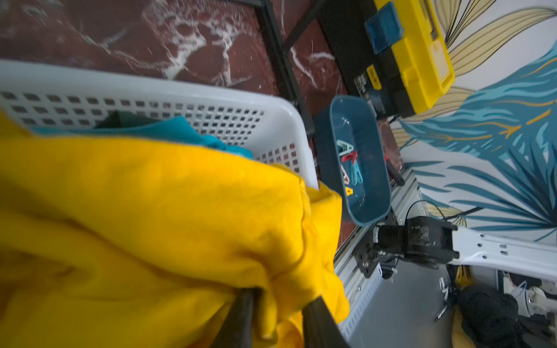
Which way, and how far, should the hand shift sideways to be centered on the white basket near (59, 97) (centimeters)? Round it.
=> Maybe 16 cm to the left.
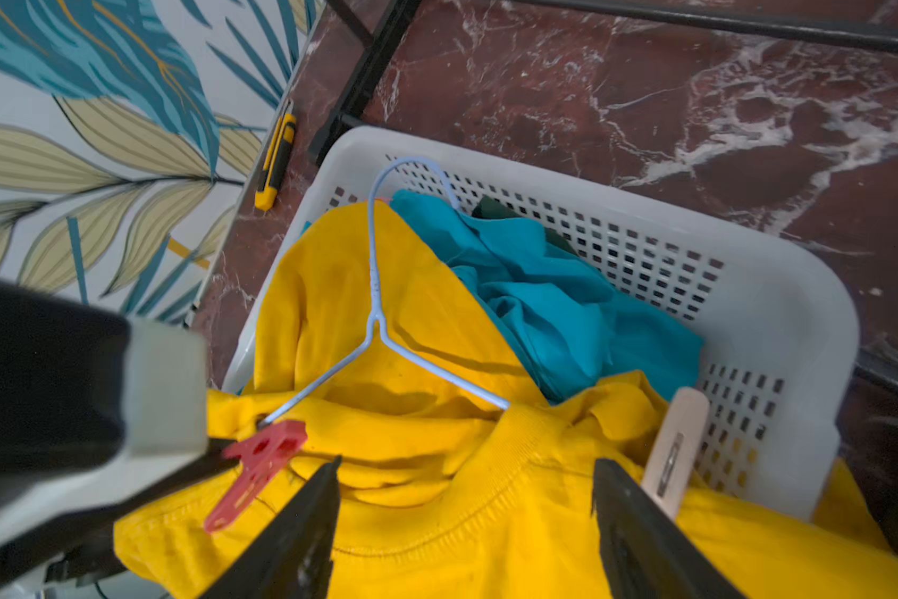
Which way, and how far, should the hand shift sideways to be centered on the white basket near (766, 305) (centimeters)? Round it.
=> Maybe 14 cm to the right.
